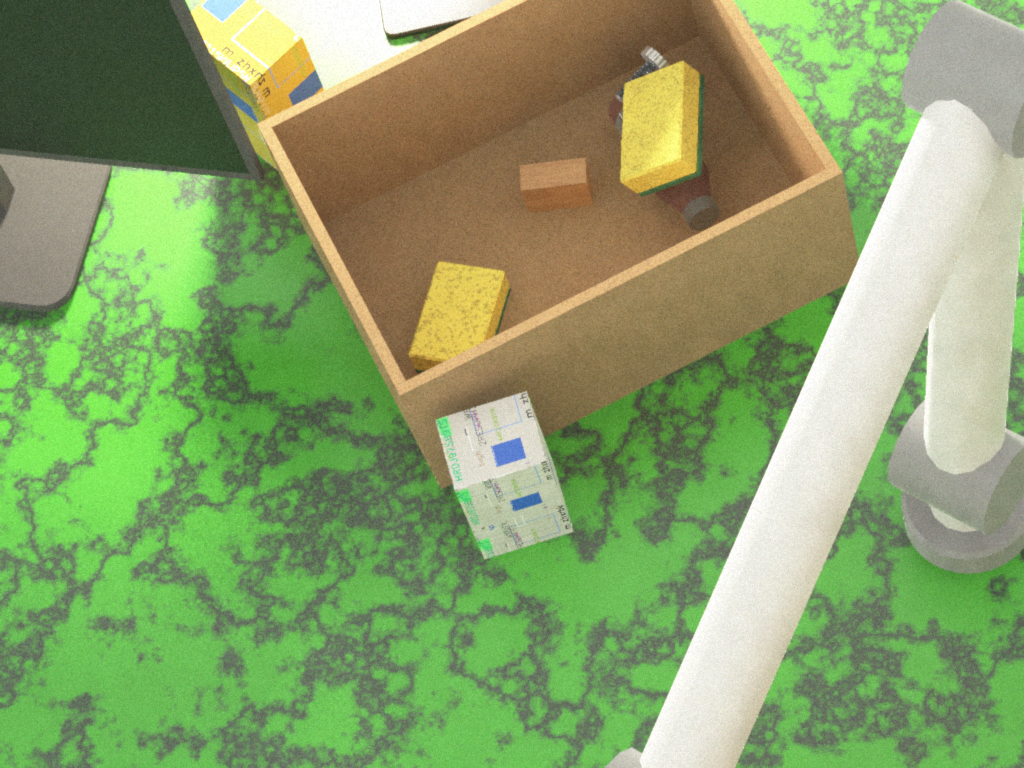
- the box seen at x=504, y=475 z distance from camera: 282 cm
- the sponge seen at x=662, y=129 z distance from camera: 298 cm
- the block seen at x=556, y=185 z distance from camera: 304 cm
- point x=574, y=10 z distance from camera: 302 cm
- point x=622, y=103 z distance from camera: 306 cm
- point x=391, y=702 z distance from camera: 288 cm
